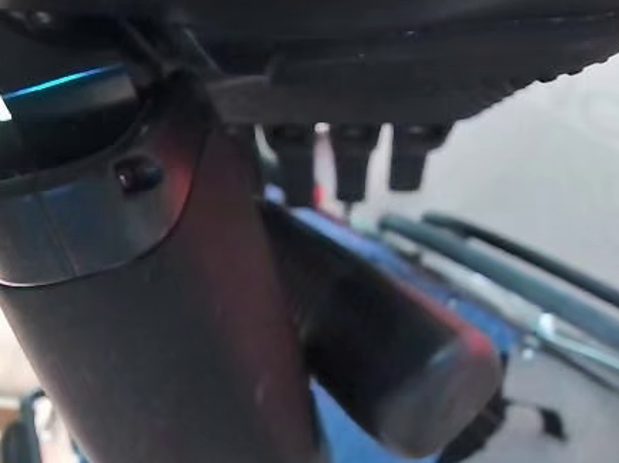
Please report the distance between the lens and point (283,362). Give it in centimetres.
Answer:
Approximately 7.4cm
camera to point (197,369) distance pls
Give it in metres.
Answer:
Approximately 0.065m
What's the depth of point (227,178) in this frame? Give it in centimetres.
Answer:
Approximately 6.5cm
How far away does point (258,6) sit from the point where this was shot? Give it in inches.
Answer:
Approximately 2.1in
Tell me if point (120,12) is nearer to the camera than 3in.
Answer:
Yes
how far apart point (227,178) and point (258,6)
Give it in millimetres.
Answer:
Approximately 23mm
